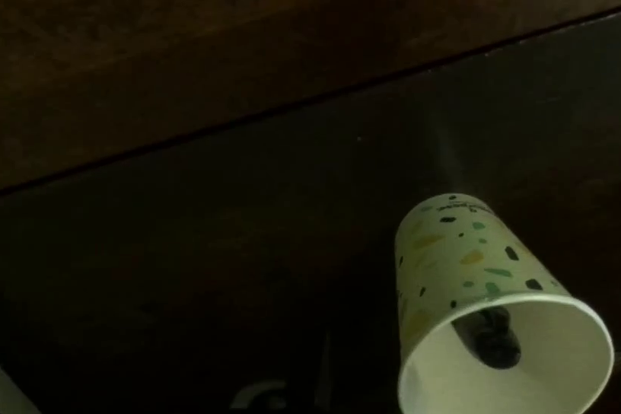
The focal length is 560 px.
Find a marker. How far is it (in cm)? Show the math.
Pixel: (489, 340)
Edge pixels: (468, 348), (513, 333)
Size in the image = √((513 - 468)² + (348 - 333)²) = 47 px
Real size ≈ 1.6 cm
Distance = focal length · real size / size in the image = 560 · 1.6 / 47 = 19.1 cm
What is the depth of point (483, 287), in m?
0.211
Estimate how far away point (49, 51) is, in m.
0.236
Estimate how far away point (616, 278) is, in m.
0.340
